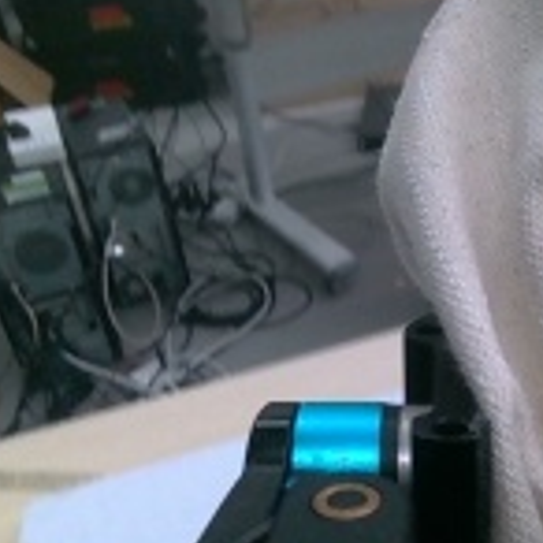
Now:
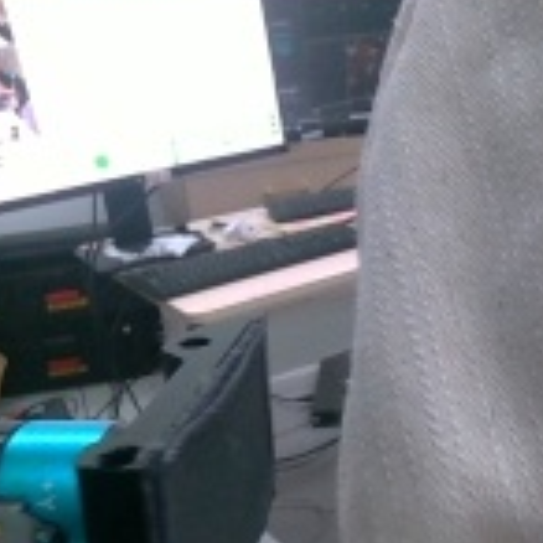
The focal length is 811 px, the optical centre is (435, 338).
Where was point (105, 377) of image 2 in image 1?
[155, 102]
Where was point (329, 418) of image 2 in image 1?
[374, 143]
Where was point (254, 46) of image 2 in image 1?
out of view
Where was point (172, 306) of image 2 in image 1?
out of view
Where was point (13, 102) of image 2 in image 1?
out of view
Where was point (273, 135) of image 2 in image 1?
out of view
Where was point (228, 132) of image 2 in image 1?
out of view
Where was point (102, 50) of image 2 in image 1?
out of view
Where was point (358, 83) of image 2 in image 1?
out of view
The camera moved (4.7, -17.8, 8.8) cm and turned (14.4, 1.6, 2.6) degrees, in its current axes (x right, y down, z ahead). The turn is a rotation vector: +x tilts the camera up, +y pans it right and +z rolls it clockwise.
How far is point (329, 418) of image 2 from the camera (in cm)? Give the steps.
Match in image 1: (374, 143)
Lens distortion: small
Corrected for the turn = (374, 143) rotated by (-14.4, -1.6, -2.6) degrees = (349, 354)
Shift in y = 354 - 418 = -64 px
Pixels from centre = 354 - 338 = 16 px
Depth = (focal length * move down - pixels from centre * move ahead) / shift = (811 * (-17.8) - 16 * 8.8) / (-64) = (-14435.8 - 140.8) / (-64) = -14576.6 / (-64) = 227.8 cm
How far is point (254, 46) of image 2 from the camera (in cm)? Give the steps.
Match in image 1: out of view, so can't triangulate
Depth by eye ≈ 154.5 cm
